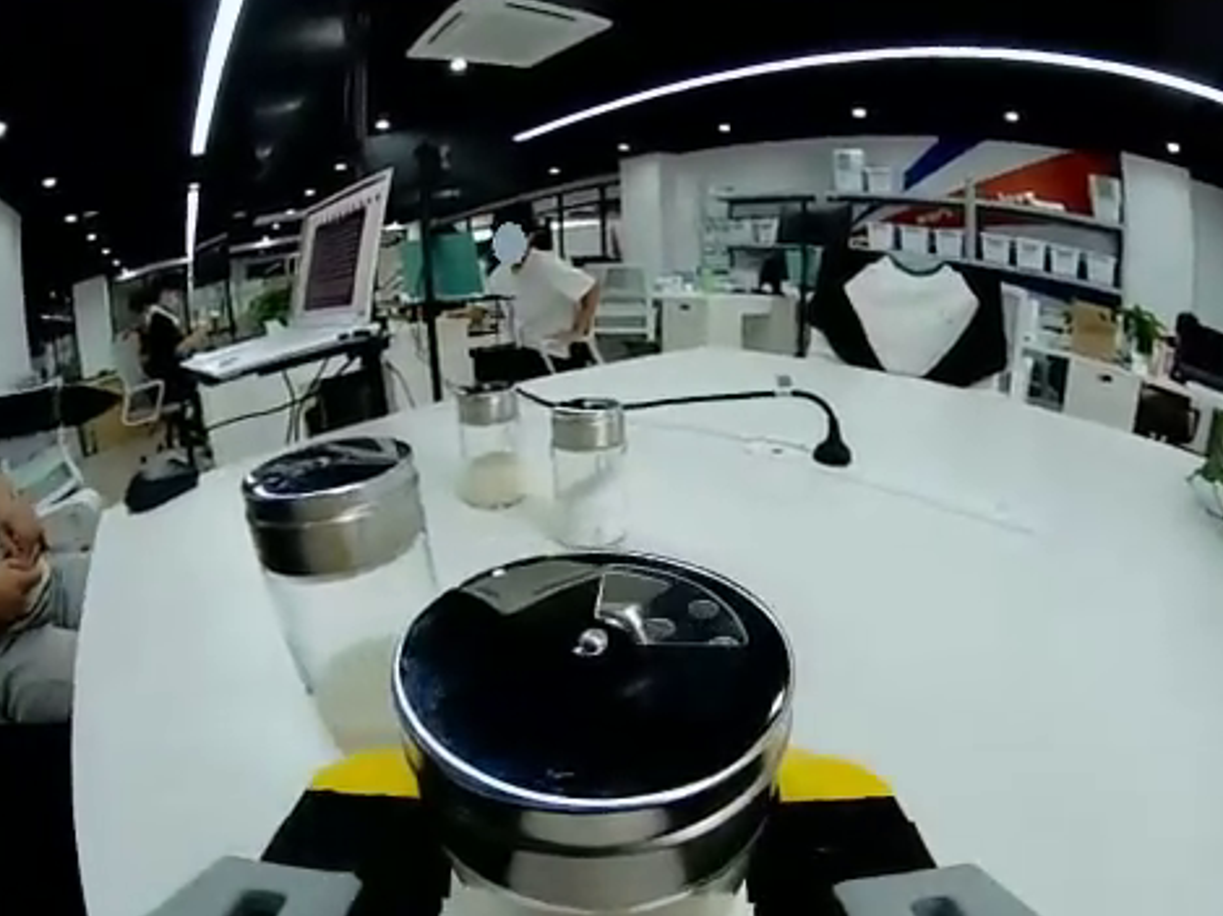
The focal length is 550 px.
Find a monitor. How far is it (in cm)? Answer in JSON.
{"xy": [335, 280], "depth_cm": 76.6}
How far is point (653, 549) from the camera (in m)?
0.343
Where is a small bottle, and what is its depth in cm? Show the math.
Pixel: (491, 471)
Opposite edges: (491, 384), (491, 507)
Span in the image = 507 − 384 = 123 px
Real span ≈ 9.1 cm
Distance from the camera = focal length × real span ÷ span in the image = 550 × 9.1 ÷ 123 = 40.7 cm
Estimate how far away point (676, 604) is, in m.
0.079
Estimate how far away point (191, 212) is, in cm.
355.4
